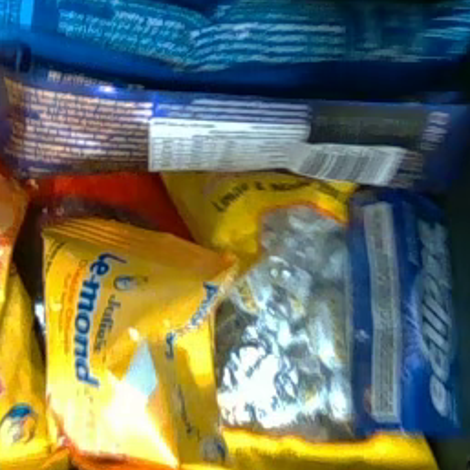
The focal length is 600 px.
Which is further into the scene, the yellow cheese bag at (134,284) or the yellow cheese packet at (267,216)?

The yellow cheese packet is farther.

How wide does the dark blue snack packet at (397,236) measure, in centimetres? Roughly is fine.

It measures about 3 centimetres.

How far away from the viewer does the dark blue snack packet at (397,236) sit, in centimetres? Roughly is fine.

Maybe 19 centimetres.

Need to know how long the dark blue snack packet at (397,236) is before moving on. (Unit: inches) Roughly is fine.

3 inches.

